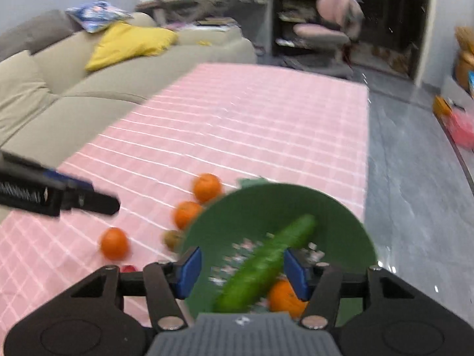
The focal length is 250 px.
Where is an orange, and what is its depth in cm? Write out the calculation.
Pixel: (207, 187)
Endpoints: (193, 193), (219, 180)
Apparent size = √((219 − 193)² + (193 − 180)²) = 29 px
Physical size ≈ 4.3 cm
Depth = focal length × physical size / apparent size = 250 × 4.3 / 29 = 37.1 cm
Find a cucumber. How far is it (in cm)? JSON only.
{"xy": [255, 278], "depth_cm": 24.3}
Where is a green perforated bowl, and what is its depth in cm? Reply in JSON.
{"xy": [251, 212], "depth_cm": 30.2}
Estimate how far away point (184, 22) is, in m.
1.44
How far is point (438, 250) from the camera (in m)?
0.72
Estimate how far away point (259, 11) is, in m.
2.14
